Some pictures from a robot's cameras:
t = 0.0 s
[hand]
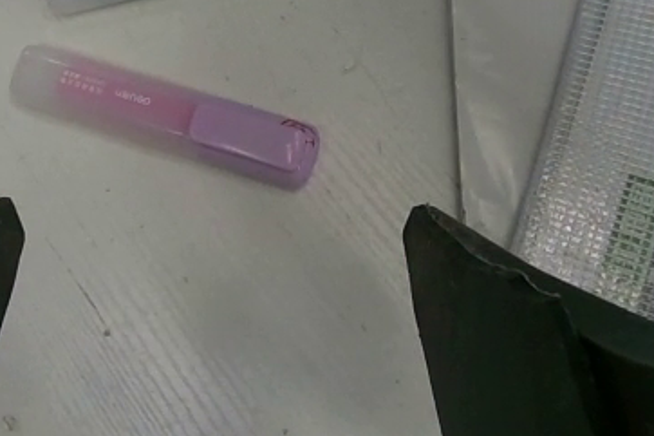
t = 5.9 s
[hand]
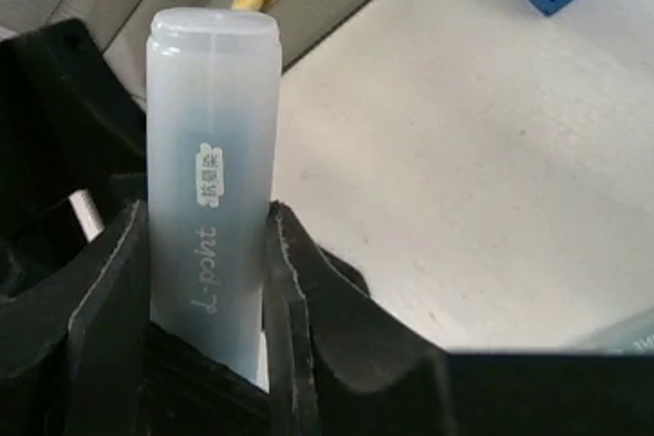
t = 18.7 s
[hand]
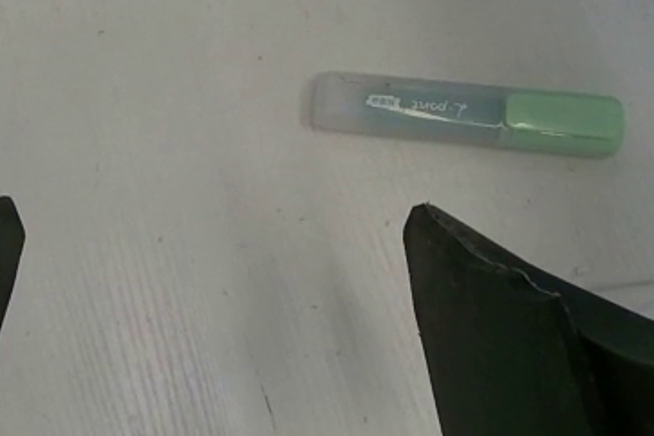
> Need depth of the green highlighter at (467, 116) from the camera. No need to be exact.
27 cm
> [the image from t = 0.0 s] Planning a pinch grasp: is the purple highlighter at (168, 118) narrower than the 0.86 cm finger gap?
no
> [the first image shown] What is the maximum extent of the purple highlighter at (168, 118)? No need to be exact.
12 cm
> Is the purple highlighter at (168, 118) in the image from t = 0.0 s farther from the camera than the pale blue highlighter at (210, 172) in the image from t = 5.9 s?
yes
